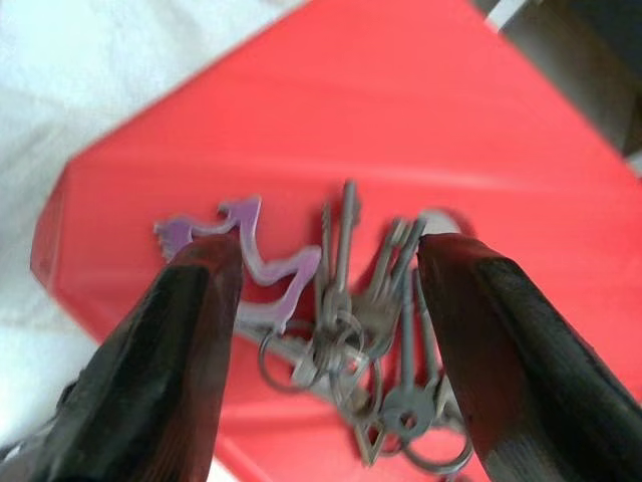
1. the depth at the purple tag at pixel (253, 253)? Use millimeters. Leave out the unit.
145
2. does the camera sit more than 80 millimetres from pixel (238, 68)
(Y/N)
Y
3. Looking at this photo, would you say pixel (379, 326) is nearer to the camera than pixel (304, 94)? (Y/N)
Y
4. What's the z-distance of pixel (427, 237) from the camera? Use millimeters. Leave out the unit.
103
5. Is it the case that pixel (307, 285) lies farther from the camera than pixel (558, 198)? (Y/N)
N
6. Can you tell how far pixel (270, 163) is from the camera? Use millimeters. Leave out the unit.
162
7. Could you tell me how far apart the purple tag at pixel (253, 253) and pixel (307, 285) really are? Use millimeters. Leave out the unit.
23
